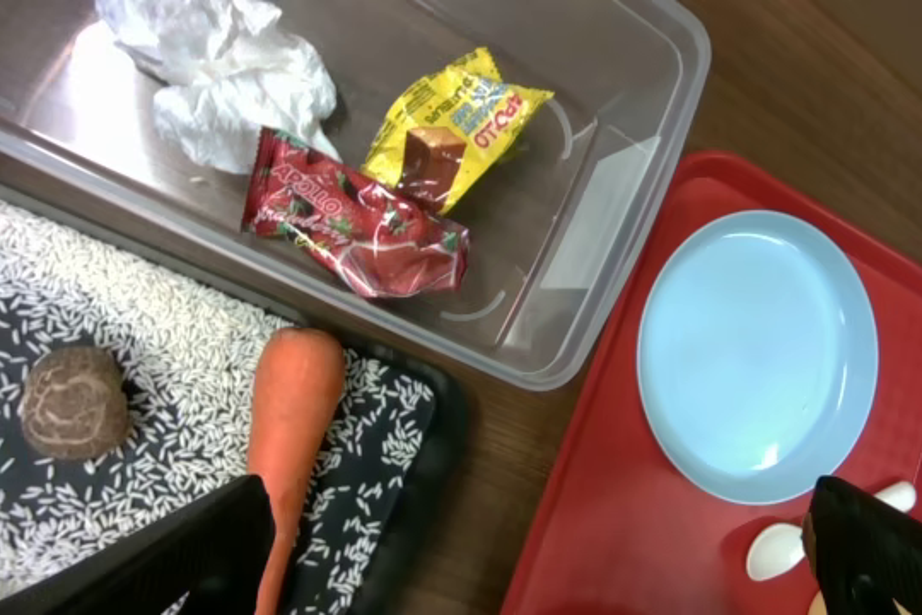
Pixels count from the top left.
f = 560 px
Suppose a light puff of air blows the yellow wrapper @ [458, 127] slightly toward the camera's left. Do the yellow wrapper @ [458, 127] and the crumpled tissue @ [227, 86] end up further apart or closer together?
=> closer together
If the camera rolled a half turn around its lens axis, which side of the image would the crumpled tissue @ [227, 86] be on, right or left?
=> right
